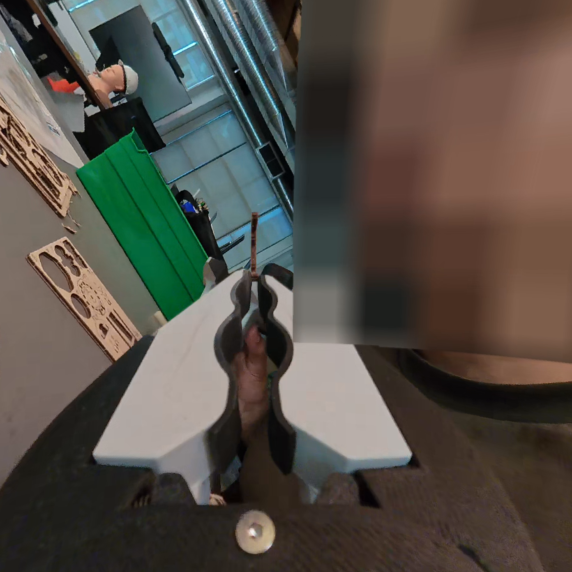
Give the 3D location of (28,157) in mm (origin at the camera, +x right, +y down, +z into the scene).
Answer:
(-241, -117, 296)

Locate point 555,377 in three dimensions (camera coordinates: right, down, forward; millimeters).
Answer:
(198, 69, 259)

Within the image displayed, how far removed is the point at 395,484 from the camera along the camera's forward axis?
2.36 inches

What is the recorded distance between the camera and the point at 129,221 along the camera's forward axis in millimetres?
466

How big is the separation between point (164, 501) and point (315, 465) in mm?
31

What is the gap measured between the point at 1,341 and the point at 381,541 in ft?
0.590

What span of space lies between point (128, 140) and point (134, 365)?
1.539 feet

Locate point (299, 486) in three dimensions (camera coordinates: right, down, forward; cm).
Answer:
(1.0, 17.7, 28.1)

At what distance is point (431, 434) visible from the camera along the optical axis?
0.070 metres

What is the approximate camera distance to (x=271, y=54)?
459.0 centimetres

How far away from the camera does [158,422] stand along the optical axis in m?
0.067

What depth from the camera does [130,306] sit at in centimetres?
35.7

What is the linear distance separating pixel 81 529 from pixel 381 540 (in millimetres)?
47

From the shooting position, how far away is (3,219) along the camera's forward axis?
0.677 feet

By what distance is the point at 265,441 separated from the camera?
1.124ft

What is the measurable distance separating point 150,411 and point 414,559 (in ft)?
0.180

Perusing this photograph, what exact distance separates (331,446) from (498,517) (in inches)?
1.14

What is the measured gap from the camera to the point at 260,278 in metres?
0.128
